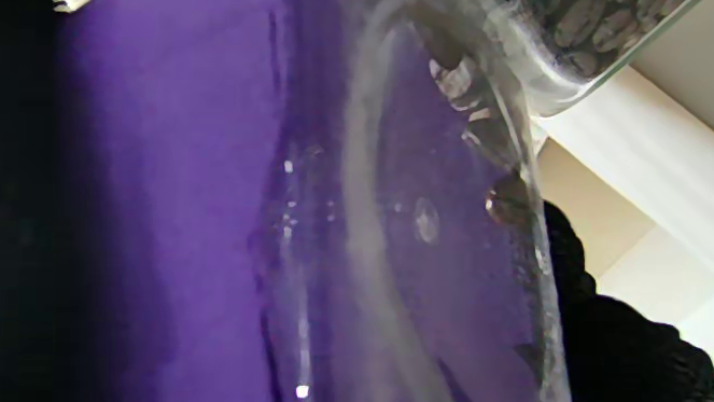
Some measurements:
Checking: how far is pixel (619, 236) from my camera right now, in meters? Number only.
0.405
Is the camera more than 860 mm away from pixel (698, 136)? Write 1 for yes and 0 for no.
0
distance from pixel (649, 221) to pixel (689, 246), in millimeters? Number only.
25
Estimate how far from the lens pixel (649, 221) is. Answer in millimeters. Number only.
396
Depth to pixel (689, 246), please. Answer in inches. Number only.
15.2
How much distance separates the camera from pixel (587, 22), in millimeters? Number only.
122
